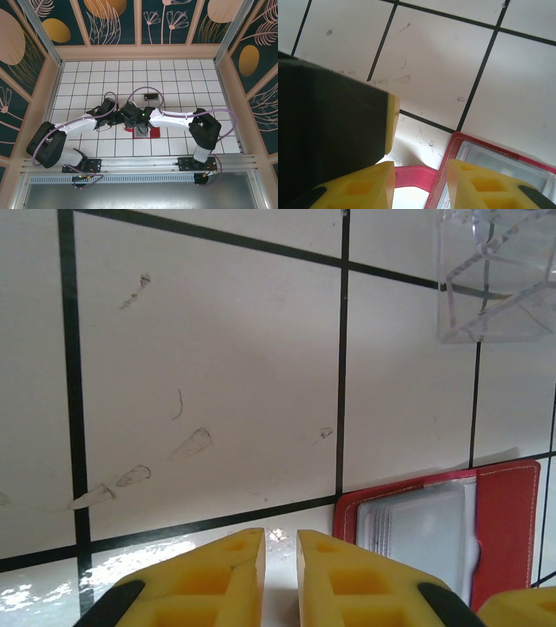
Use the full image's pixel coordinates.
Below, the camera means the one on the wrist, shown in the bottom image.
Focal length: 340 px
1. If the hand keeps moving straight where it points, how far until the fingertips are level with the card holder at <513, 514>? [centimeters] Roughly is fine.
10 cm in the pointing direction.
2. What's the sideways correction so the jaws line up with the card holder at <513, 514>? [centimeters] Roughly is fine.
Roughly 15 cm right for the card holder at <513, 514>.
